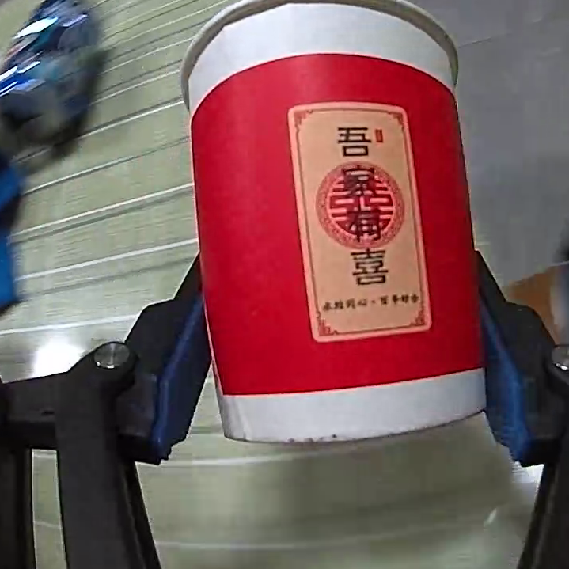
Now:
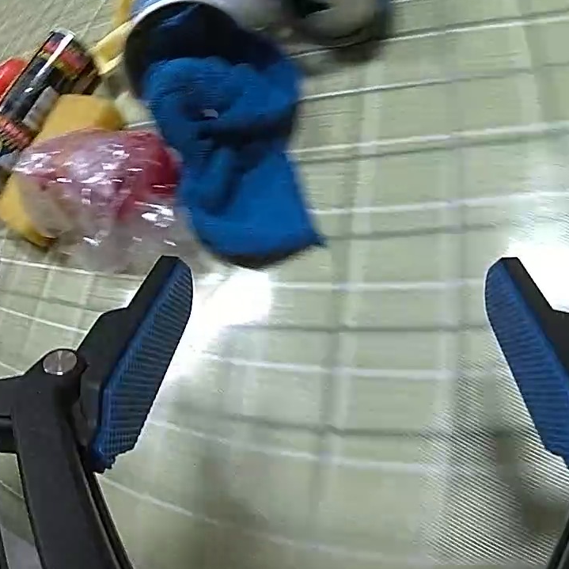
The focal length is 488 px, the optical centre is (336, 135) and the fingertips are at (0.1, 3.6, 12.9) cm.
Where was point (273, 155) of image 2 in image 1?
out of view
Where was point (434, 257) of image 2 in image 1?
[83, 303]
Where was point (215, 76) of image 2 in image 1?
out of view
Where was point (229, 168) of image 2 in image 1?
out of view
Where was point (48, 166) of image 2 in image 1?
out of view
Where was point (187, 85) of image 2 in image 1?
out of view
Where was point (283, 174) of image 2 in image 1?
[3, 253]
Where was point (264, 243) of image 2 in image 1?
out of view
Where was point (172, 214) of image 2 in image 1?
out of view
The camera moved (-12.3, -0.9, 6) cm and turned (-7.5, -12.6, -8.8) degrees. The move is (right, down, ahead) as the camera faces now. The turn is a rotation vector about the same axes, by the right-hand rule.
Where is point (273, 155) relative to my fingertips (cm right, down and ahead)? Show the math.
Match in image 1: out of view, so can't triangulate
Depth ≈ 22.4 cm
Right of the camera = (x − centre x) × depth / focal length = (273 − 336) × 22.4 / 488 = -2.9 cm
Down from the camera = (y − centre y) × depth / focal length = (155 − 135) × 22.4 / 488 = 0.9 cm
Offset = (right, down, depth) − fingertips = (-2.9, 0.9, 22.4) − (0.1, 3.6, 12.9) = (-3.0, -2.7, 9.5) cm
Between the fingers? no
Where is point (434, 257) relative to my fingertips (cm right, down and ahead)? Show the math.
Match in image 1: (83, 303)
Lens distortion: too large to triangulate
Depth ≈ 18.1 cm
Right of the camera ≈ 3.7 cm
Down from the camera ≈ 4.7 cm
Offset = (right, down, depth) − fingertips = (3.7, 4.7, 18.1) − (0.1, 3.6, 12.9) = (3.6, 1.1, 5.2) cm
Between the fingers? no
